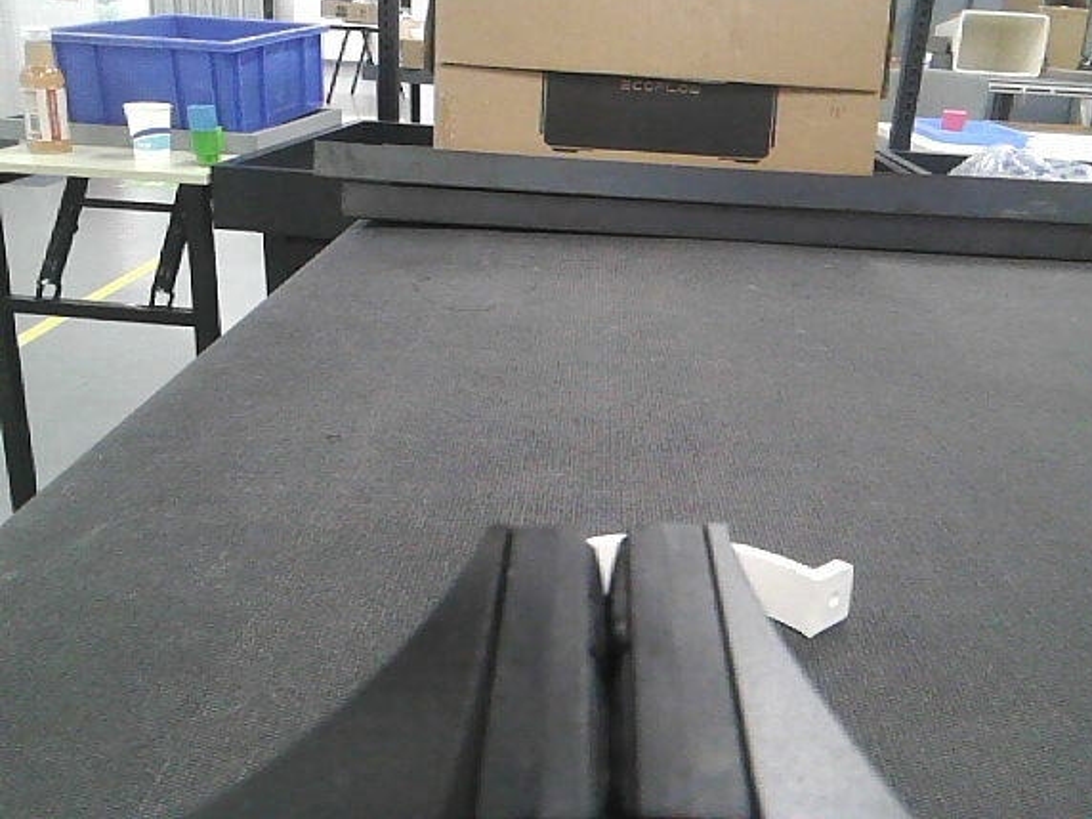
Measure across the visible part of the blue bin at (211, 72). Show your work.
Actual span ≈ 42.6 cm
Opposite edges: (60, 64), (321, 79)
Span in pixels = √((321 − 60)² + (79 − 64)²) = 261 px
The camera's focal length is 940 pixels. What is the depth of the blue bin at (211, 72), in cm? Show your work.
Distance = focal length × actual span ÷ span in pixels = 940 × 42.6 ÷ 261 = 153.4 cm
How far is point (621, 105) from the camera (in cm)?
95.1
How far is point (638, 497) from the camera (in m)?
0.468
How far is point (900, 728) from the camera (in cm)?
32.6
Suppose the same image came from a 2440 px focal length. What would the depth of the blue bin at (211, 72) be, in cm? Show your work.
Distance = focal length × actual span ÷ span in pixels = 2440 × 42.6 ÷ 261 = 398.3 cm
